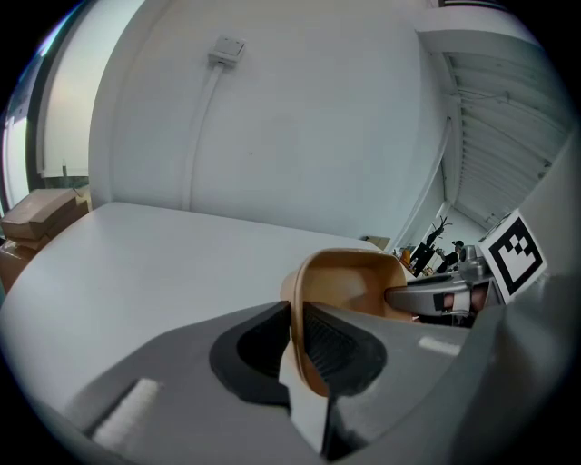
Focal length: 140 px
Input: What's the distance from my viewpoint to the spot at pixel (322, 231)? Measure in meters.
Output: Around 0.709 m.
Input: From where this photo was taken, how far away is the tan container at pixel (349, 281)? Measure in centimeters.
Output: Around 15.8 cm.
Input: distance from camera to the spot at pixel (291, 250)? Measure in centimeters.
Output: Around 38.7 cm.
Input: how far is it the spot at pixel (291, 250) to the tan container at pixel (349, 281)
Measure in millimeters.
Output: Around 241 mm.
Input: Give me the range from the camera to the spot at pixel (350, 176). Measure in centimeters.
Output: Around 60.0 cm.
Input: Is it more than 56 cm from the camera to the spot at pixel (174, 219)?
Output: No.
